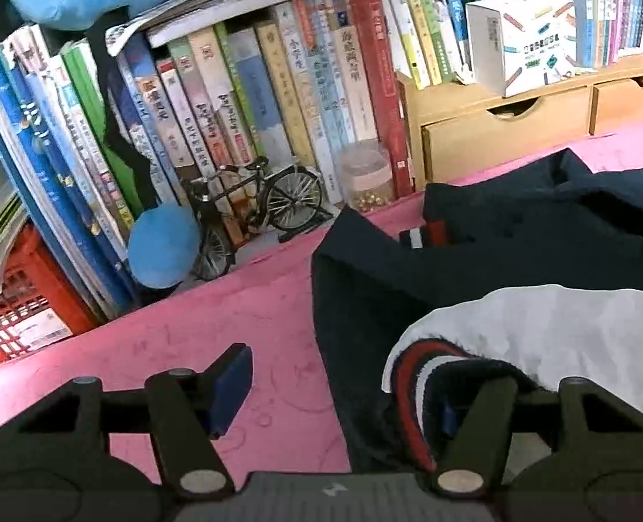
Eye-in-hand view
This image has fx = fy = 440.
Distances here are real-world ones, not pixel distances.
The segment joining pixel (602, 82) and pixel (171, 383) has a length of 511 millimetres.
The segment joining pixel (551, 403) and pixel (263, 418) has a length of 220 millimetres.
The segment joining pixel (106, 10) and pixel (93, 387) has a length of 307 millimetres.
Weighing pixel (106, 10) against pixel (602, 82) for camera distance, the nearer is pixel (106, 10).
